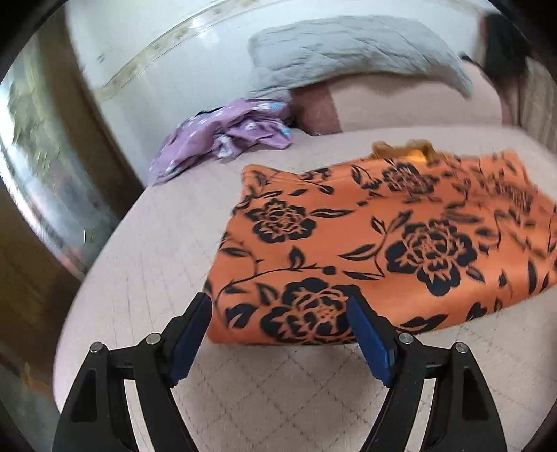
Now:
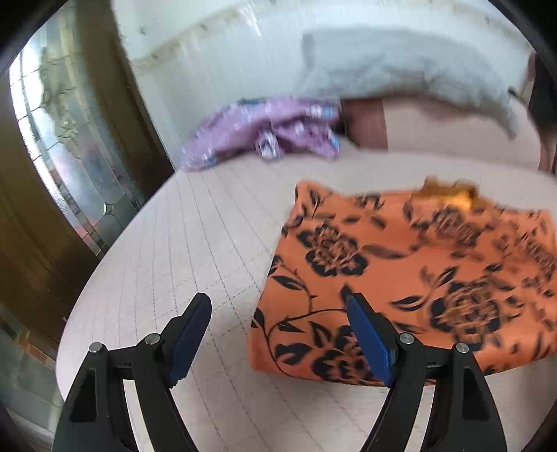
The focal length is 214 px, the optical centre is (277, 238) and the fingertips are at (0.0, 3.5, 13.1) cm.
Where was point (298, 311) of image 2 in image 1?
[243, 275]
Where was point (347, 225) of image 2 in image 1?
[295, 197]
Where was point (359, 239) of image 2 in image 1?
[307, 207]
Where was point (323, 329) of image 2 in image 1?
[270, 288]
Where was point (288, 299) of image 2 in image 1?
[234, 265]
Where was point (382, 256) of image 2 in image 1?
[330, 217]
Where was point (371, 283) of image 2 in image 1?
[320, 242]
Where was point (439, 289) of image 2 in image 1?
[393, 234]
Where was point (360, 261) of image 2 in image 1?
[308, 225]
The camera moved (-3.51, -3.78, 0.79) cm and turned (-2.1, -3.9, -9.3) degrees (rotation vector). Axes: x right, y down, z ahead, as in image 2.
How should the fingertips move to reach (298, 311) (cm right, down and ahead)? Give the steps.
Match in image 1: (243, 275)
Lens distortion: small
Corrected for the turn = (243, 275) rotated by (2.1, 3.9, 9.3) degrees = (253, 262)
Disparity in y = 262 - 311 = -49 px
Pixels from centre = 262 - 238 = 24 px
Depth = (focal length * move down - pixels from centre * move ahead) / disparity = (214 * (-3.78) - 24 * 0.79) / (-49) = (-808.92 - 18.96) / (-49) = -827.88 / (-49) = 16.9 cm
Right of the camera ~ 1.7 cm
Down from the camera ~ 6.0 cm
Offset = (right, down, depth) - fingertips = (1.7, 6.0, 16.9) - (0.0, 3.5, 13.1) = (1.7, 2.5, 3.8) cm
Between the fingers? no
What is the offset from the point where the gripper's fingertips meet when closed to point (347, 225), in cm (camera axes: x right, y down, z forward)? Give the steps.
Match in image 1: (295, 197)
Lens distortion: small
Corrected for the turn = (295, 197) rotated by (2.1, 3.9, 9.3) degrees = (317, 193)
Disparity in y = 193 - 225 = -32 px
Pixels from centre = 193 - 238 = -45 px
Depth = (focal length * move down - pixels from centre * move ahead) / disparity = (214 * (-3.78) - (-45) * 0.79) / (-32) = (-808.92 - (-35.55)) / (-32) = -773.37 / (-32) = 24.2 cm
Right of the camera ~ 8.3 cm
Down from the camera ~ -1.5 cm
Offset = (right, down, depth) - fingertips = (8.3, -1.5, 24.2) - (0.0, 3.5, 13.1) = (8.3, -5.0, 11.1) cm
Between the fingers? no
